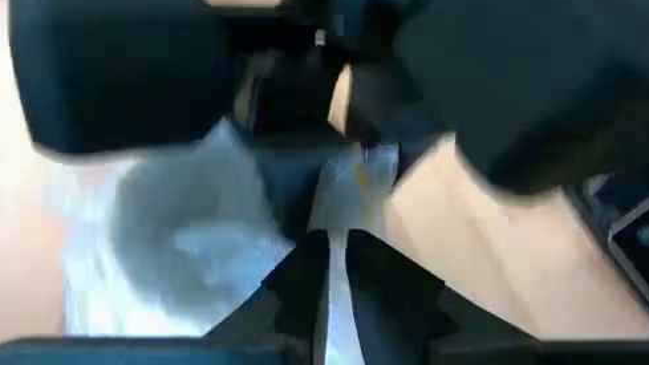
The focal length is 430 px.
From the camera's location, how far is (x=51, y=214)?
0.256 m

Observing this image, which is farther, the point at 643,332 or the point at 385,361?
the point at 643,332

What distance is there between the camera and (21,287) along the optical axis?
0.752ft

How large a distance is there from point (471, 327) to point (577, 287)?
0.769 ft

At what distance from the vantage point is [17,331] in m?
0.216

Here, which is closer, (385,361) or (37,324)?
(385,361)

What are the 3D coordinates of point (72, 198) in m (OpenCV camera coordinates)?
(-0.161, 0.010, 0.264)

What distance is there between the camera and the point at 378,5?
0.383 feet

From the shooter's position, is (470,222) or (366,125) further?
(470,222)

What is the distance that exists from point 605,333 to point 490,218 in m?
0.084

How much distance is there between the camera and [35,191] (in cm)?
26.4

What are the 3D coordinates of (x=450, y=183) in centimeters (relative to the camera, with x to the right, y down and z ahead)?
(8.4, 0.1, 29.2)

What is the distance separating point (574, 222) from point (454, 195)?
0.076m

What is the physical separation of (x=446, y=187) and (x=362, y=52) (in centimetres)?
18.4

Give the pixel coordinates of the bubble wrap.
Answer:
(336, 278)

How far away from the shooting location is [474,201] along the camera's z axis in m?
0.286

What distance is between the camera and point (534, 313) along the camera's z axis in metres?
0.245

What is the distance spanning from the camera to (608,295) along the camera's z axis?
0.254m
